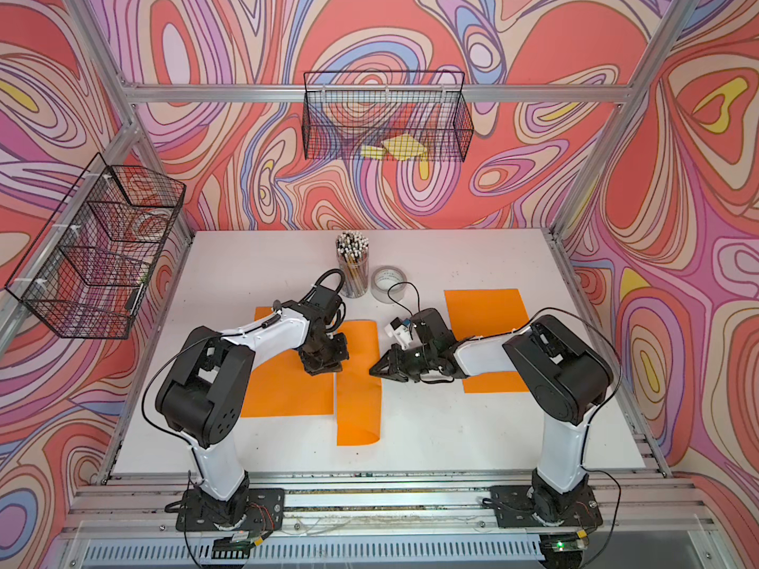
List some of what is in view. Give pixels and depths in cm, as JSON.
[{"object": "aluminium frame rail", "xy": [444, 502], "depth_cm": 77.2}, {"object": "yellow sticky notes", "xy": [403, 145], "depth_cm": 93.3}]
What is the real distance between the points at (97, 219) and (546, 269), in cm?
115.4
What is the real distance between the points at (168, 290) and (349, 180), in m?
0.626
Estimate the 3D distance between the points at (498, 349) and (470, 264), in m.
0.569
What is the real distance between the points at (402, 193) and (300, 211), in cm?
32.1
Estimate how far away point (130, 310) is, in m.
0.725
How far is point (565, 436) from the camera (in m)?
0.564
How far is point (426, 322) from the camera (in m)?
0.798
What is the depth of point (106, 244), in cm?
82.2
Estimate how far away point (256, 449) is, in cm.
82.8
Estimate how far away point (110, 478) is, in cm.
81.1
